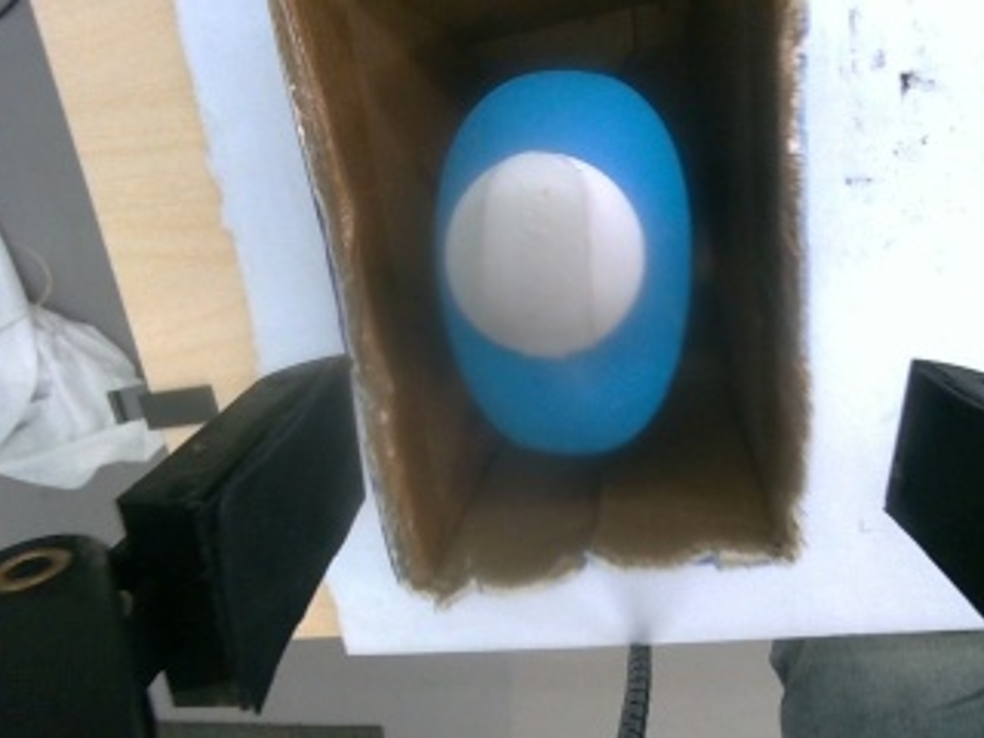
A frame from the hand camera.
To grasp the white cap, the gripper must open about 3.2cm.
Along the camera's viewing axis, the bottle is 13.8cm out.
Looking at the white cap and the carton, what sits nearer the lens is the white cap.
